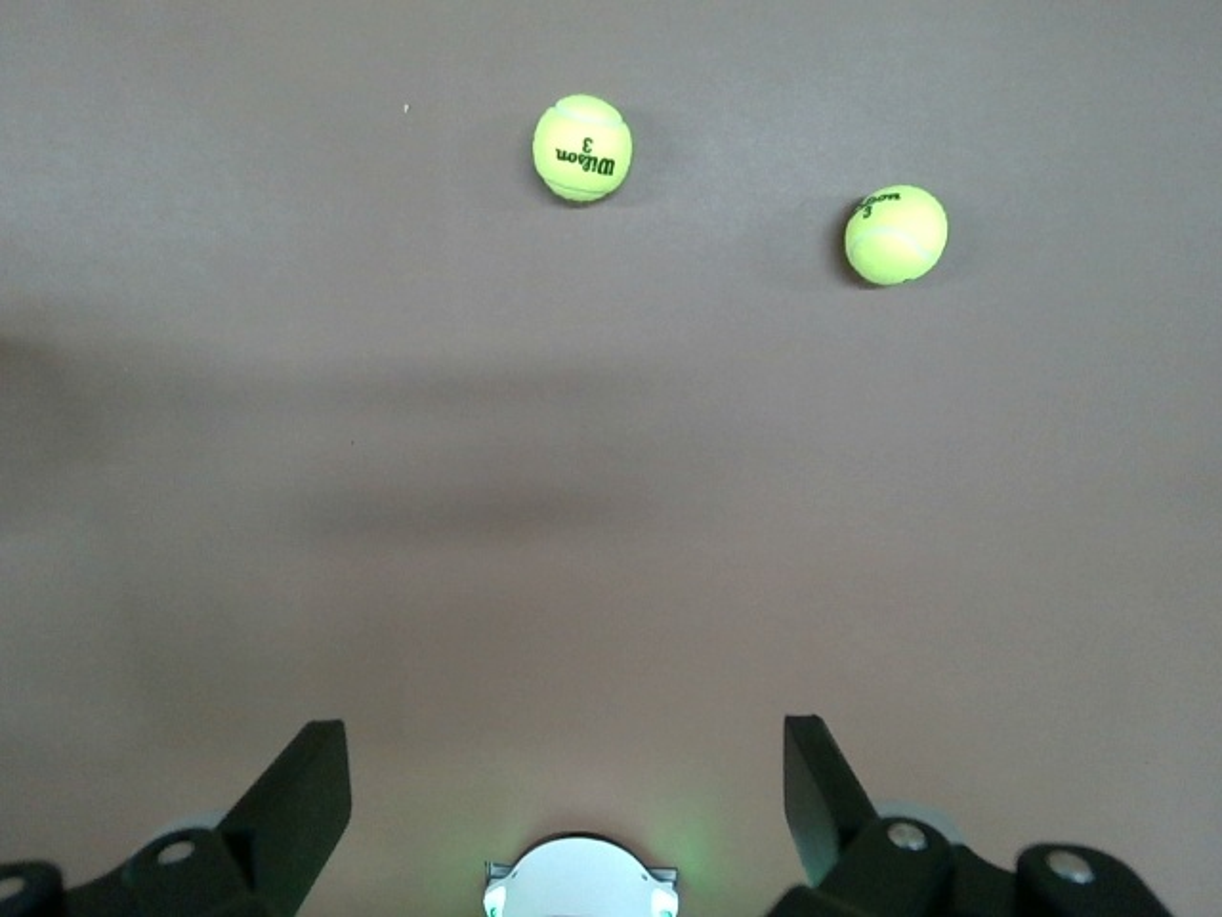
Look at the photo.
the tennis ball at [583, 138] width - 7 cm
